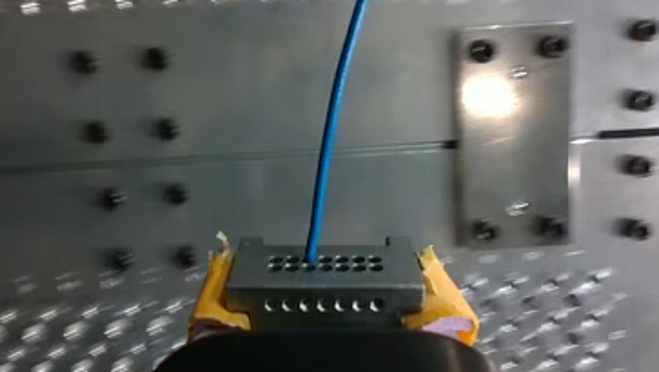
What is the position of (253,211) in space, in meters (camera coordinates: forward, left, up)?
(0.250, 0.035, -0.012)

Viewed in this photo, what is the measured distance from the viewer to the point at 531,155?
0.25 m

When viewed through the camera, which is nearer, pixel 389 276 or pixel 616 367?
pixel 389 276

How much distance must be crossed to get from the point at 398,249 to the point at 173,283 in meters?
0.16

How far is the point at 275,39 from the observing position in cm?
23.6

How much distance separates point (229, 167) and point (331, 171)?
0.05m

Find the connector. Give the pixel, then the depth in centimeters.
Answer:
(325, 274), 11.5 centimeters

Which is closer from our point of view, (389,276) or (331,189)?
(389,276)

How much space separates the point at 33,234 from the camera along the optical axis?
0.815 ft

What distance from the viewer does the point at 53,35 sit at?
231 mm

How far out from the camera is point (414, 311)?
0.374 feet

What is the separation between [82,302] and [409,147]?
169mm

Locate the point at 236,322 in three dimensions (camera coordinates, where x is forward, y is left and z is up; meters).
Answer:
(0.113, 0.019, -0.028)

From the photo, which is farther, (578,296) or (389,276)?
(578,296)

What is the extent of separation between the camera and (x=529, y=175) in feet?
0.82

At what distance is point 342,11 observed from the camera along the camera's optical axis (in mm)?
235

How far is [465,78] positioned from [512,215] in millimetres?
66

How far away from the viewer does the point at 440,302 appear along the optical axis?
116mm
